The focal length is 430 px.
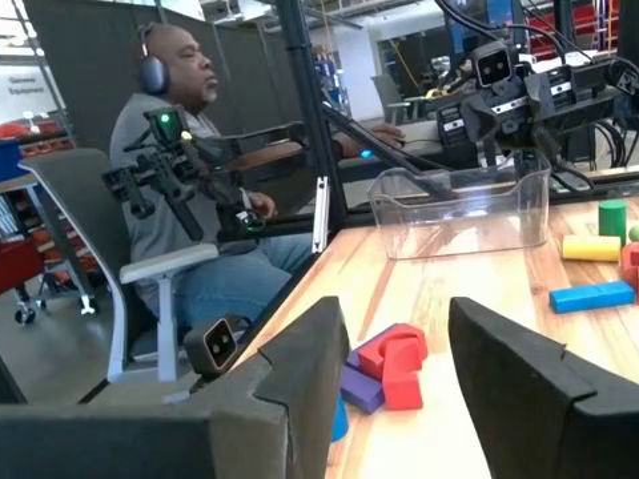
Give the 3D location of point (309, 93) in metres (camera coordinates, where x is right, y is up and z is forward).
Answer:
(-0.016, 0.254, 0.766)

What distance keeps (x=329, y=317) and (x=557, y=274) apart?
485 millimetres

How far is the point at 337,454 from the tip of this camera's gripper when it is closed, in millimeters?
265

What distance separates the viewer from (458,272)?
0.56m

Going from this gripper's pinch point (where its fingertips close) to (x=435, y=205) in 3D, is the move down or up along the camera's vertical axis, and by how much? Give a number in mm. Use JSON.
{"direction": "up", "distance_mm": 66}

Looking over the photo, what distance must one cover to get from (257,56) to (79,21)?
147.1 centimetres

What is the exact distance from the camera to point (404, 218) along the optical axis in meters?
0.61

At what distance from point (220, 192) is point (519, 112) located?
0.59 m

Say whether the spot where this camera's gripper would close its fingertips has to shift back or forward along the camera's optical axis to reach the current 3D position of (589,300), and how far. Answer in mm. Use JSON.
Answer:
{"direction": "forward", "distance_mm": 302}

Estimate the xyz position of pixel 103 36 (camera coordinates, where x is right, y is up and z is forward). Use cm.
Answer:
(-81.3, 76.7, 171.8)

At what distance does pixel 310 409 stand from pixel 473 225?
0.55 metres

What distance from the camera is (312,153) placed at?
0.81 meters

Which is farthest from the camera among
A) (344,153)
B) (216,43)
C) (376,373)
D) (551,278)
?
(216,43)

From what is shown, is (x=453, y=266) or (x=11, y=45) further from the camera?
(x=11, y=45)

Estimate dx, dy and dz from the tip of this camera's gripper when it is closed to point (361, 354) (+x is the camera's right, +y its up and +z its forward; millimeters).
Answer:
(18, -85, 286)

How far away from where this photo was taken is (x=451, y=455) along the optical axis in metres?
0.30

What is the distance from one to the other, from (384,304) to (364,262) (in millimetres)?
143

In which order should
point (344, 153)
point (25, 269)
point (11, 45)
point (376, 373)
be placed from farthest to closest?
point (11, 45), point (25, 269), point (344, 153), point (376, 373)

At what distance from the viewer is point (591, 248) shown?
1.594 ft

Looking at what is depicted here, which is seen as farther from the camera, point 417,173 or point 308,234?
point 308,234

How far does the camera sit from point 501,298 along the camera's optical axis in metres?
0.47

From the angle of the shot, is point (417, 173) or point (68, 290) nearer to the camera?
point (417, 173)

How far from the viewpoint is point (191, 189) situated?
86.1 cm

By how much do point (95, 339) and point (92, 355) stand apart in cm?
19.2

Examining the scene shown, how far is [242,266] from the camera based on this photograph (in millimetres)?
827

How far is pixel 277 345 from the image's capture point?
7.9 centimetres

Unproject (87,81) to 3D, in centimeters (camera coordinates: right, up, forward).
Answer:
(-82.4, 56.2, 162.5)
